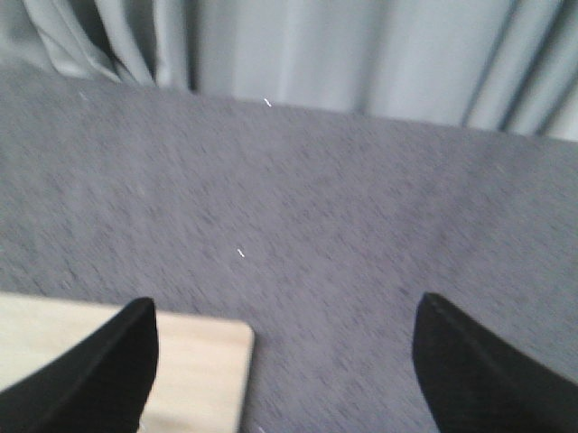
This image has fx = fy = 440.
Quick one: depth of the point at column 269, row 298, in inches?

Approximately 14 in.

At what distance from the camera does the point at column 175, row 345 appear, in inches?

Approximately 11 in.

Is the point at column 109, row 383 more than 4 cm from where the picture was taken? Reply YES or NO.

YES.

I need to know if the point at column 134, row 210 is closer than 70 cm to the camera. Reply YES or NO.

YES.

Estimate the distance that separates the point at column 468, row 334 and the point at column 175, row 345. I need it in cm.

Approximately 24 cm.

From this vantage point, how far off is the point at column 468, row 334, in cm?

Approximately 9 cm.

